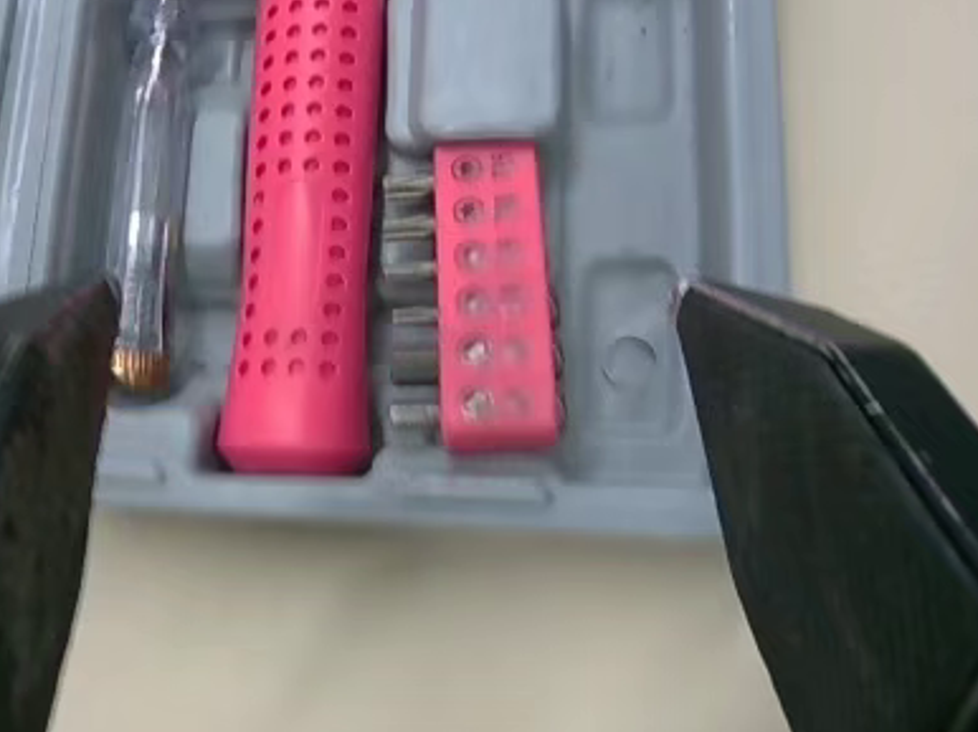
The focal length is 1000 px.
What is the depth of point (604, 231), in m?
0.160
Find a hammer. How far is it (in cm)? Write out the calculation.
Position in the image: (307, 155)
Edge pixels: (254, 73), (383, 78)
Size in pixels = √((383 − 254)² + (78 − 73)²) = 129 px
Actual size ≈ 2.2 cm
Distance = focal length × actual size ÷ size in pixels = 1000 × 2.2 ÷ 129 = 17.1 cm
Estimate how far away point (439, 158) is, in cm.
15.6
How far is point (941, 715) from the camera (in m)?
0.060
